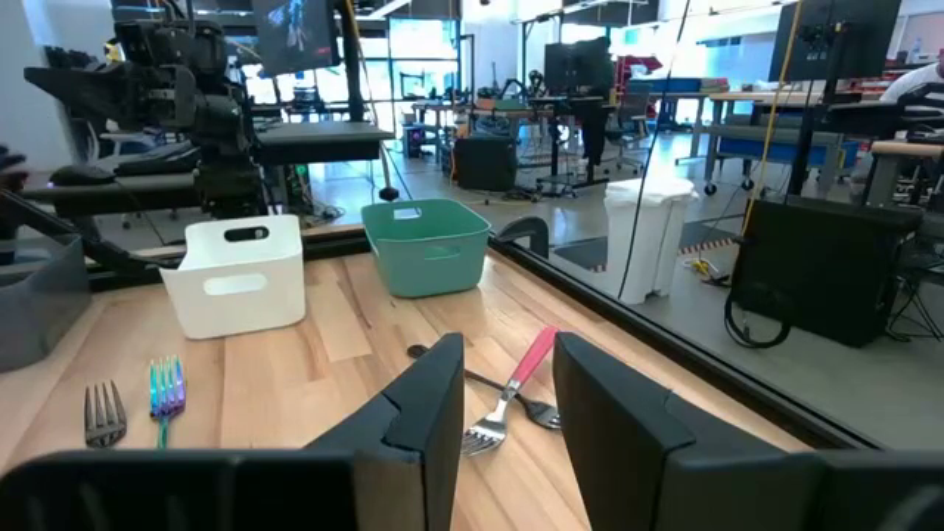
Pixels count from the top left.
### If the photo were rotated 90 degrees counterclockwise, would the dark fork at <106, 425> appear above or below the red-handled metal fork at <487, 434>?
below

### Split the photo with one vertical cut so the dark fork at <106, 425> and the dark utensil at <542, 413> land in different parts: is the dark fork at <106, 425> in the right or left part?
left

